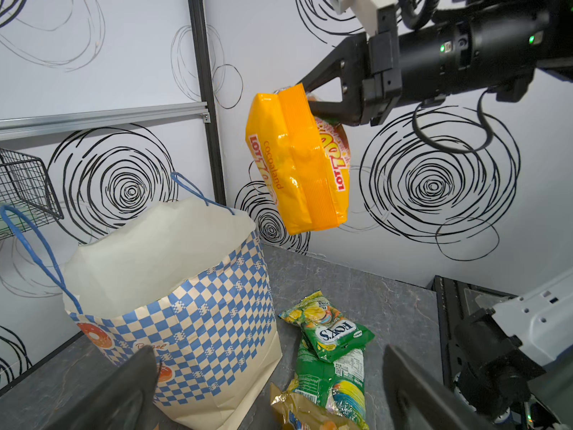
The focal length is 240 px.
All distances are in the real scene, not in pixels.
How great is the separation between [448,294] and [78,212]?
2.963ft

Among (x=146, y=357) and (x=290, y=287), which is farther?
(x=290, y=287)

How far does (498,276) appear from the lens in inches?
24.39

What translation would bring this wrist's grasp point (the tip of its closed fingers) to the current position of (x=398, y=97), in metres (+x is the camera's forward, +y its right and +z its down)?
(0.109, 0.097, -0.141)

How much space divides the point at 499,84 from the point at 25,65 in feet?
2.249

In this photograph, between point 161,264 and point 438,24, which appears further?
point 161,264

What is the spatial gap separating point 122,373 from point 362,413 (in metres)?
0.424

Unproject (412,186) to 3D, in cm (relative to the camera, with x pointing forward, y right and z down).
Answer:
(62.4, 31.4, -6.6)

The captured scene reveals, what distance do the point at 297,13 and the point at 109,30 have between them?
17.02 inches

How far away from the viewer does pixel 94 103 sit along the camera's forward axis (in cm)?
50.2

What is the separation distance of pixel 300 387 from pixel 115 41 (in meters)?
0.762

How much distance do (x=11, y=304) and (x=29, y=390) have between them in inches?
6.11

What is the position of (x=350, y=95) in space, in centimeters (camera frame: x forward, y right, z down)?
(22.6, 5.8, -10.2)

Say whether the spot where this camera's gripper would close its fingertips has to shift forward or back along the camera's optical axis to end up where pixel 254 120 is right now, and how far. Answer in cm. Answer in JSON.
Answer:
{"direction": "forward", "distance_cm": 13.0}

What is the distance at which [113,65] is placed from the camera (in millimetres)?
525

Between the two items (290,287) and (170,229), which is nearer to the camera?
(170,229)

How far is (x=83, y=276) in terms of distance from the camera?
0.329 m

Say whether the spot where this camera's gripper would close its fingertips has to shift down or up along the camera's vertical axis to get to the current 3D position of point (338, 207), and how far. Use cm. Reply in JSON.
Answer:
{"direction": "up", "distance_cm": 5.8}

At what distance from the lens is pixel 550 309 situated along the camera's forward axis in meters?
0.315

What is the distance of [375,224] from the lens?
0.701 metres

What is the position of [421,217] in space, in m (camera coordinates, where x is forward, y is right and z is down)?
(0.643, 0.346, 0.007)

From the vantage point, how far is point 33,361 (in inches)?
18.39

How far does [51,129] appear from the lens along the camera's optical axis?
419 mm

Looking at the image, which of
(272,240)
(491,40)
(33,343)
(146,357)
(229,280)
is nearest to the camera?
(146,357)

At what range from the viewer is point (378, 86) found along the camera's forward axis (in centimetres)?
20.3

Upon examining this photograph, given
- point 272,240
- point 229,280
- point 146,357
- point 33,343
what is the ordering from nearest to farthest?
point 146,357
point 229,280
point 33,343
point 272,240

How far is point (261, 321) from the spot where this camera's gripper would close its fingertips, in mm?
277
